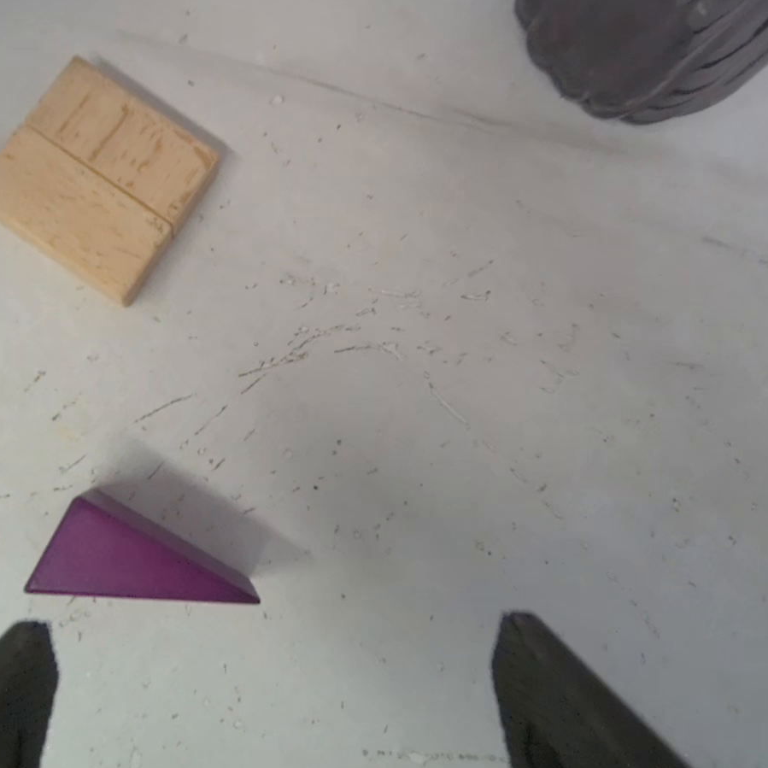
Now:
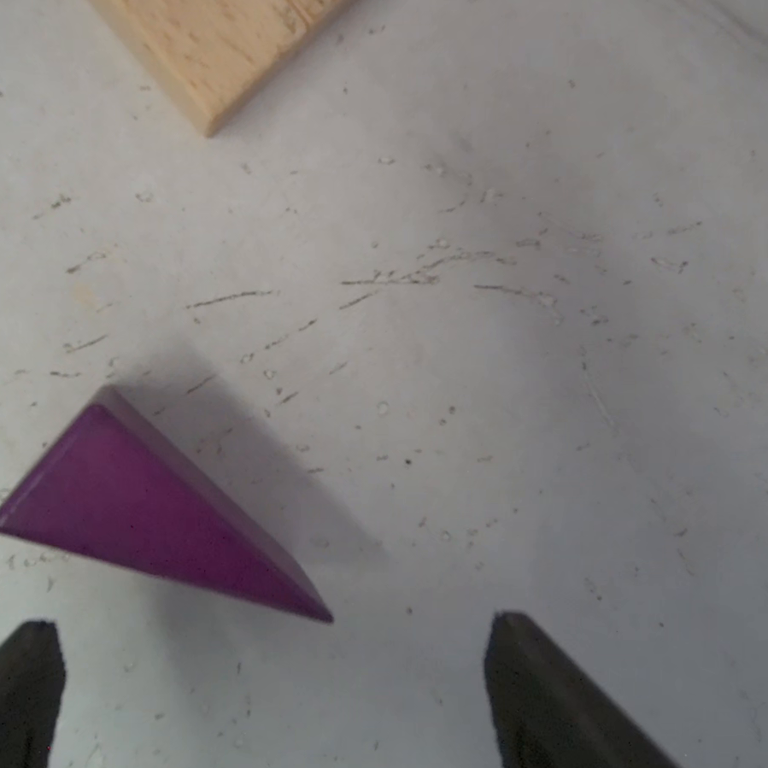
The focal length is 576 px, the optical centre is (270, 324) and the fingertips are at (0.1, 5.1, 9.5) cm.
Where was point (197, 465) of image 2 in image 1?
[163, 526]
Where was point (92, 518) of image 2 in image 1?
[90, 570]
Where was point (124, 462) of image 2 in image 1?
[103, 530]
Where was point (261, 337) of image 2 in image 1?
[191, 427]
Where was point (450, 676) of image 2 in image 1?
[387, 639]
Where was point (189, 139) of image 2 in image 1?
[115, 311]
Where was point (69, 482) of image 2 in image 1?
[70, 550]
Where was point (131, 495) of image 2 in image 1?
[113, 550]
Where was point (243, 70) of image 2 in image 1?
[134, 264]
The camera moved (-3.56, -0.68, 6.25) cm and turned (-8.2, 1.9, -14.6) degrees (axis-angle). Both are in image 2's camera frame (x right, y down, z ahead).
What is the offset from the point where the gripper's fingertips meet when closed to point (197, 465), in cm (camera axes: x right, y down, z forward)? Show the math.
Same point in image 1: (163, 526)
Lens distortion: small
Without the rotation = (163, 526) rotated by (8.2, -1.9, 14.6) degrees = (111, 405)
Disparity in x = 111 - 197 = -86 px
Pixels from centre = 111 - 270 = -159 px
Depth = (focal length · move right - pixels from centre · move ahead) / disparity = (576 · (-3.56) - (-159) · 6.25) / (-86) = (-2050.56 - (-993.75)) / (-86) = -1056.81 / (-86) = 12.3 cm
Right of the camera ≈ -1.6 cm
Down from the camera ≈ 2.8 cm
Offset = (right, down, depth) - fingertips = (-1.6, 2.8, 12.3) - (0.1, 5.1, 9.5) = (-1.7, -2.3, 2.8) cm
Between the fingers? no
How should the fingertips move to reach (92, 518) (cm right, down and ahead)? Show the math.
Same point in image 1: (90, 570)
Lens distortion: small, but non-square pixels can throw off triangulation
Depth ≈ 9.9 cm
Right of the camera ≈ -3.1 cm
Down from the camera ≈ 3.1 cm
Offset = (right, down, depth) - fingertips = (-3.1, 3.1, 9.9) - (0.1, 5.1, 9.5) = (-3.2, -2.0, 0.4) cm
Between the fingers? maybe
